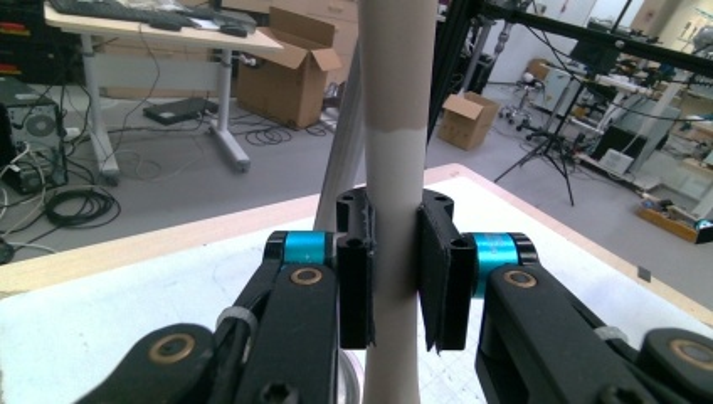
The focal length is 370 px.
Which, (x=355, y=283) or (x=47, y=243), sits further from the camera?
(x=47, y=243)

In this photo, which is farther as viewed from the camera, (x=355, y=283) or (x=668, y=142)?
(x=668, y=142)

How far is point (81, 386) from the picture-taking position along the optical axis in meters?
0.289

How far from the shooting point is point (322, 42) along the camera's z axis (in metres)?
2.436

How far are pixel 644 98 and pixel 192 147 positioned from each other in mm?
4115

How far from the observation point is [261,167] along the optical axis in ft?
6.545

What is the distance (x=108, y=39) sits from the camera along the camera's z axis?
164.8 cm

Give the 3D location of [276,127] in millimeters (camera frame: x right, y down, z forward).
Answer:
(-545, -513, 2529)

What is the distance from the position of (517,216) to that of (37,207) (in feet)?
5.269

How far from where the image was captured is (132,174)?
1.635 m

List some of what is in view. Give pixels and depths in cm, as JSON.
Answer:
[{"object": "pale wooden flat-bladed spatula", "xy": [396, 209], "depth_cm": 9.2}]

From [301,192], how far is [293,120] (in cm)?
85.2

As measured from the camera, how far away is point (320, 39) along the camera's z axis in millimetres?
2436

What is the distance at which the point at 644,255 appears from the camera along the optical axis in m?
2.250

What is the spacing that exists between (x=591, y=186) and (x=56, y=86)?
400.6cm

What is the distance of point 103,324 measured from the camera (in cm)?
33.7

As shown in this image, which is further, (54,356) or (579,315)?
(54,356)

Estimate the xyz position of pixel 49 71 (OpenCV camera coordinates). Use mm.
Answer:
(-1807, -765, 2136)
